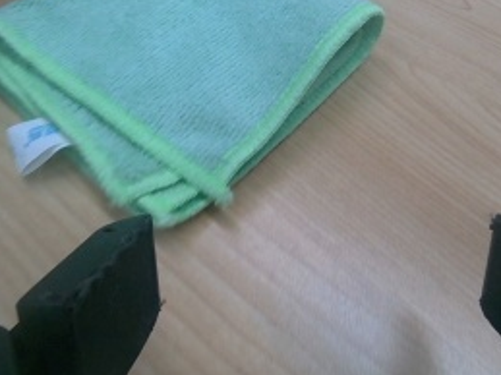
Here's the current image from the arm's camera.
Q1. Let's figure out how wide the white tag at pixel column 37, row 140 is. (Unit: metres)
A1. I'd put it at 0.019 m.

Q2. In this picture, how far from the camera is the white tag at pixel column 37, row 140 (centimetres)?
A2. I'd say 15.2 cm.

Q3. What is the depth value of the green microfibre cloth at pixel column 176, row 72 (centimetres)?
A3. 16.3 cm or so.

